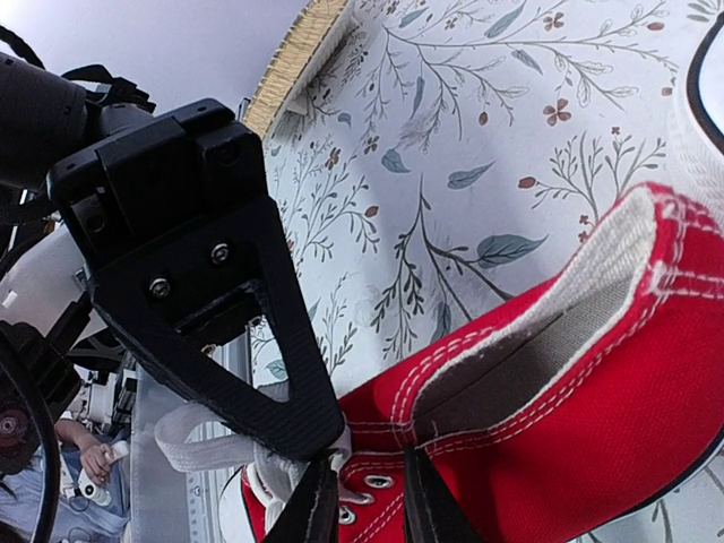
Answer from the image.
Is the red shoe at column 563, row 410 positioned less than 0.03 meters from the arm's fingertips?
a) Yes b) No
b
